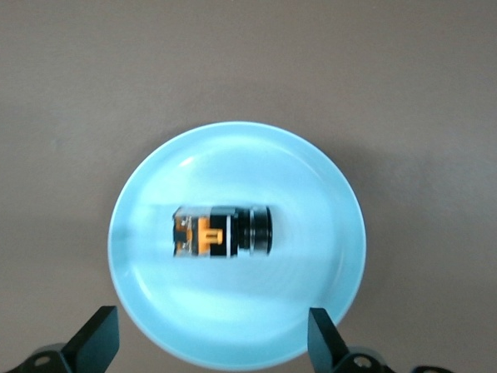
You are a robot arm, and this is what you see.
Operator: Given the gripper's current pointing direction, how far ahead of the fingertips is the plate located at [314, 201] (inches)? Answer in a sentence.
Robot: Along where the gripper points, the separation between its tips and the plate located at [314, 201] is 3.0in.
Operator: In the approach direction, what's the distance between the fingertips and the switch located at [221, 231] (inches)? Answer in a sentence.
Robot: Along the tool axis, the switch located at [221, 231] sits beyond the tool tip by 2.1in.
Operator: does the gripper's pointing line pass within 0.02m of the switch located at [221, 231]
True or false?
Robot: false
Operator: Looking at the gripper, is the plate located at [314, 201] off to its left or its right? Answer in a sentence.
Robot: Horizontally, the plate located at [314, 201] is offset from the gripper to the right.
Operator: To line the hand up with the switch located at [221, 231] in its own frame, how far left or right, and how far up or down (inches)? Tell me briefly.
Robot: Go 0.1in to the right and 1.5in up.
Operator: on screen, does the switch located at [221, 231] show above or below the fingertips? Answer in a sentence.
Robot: The switch located at [221, 231] appears above the fingertips in the frame.
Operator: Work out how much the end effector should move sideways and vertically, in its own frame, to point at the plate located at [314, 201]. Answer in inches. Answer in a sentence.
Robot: It's 2.7in to the right and 2.3in up in the gripper's frame.
